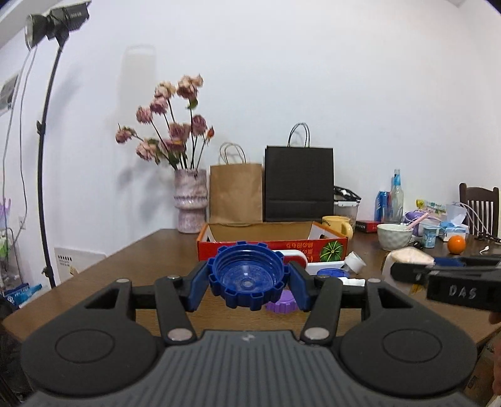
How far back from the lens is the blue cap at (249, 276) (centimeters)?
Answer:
14.2 centimeters
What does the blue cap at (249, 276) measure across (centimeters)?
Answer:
4.7 centimeters
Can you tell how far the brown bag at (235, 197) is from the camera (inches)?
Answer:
34.6 inches
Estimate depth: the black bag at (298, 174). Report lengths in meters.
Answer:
0.822 meters
